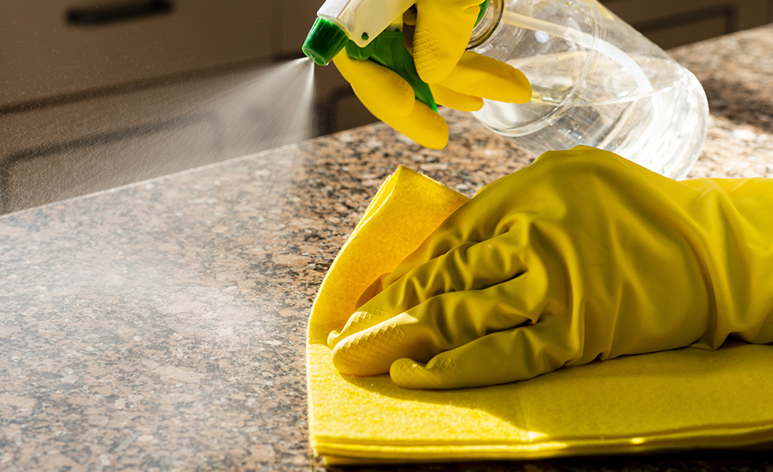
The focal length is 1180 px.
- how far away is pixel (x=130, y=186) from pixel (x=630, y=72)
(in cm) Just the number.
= 34.4
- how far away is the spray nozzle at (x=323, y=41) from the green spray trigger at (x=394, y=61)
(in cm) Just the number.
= 6.3
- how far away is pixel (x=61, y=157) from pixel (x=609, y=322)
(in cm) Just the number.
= 41.9
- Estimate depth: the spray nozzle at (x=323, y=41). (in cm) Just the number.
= 56.0
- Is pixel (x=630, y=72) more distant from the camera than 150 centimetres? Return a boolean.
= False
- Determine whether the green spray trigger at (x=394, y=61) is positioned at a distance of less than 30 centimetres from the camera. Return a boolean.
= False
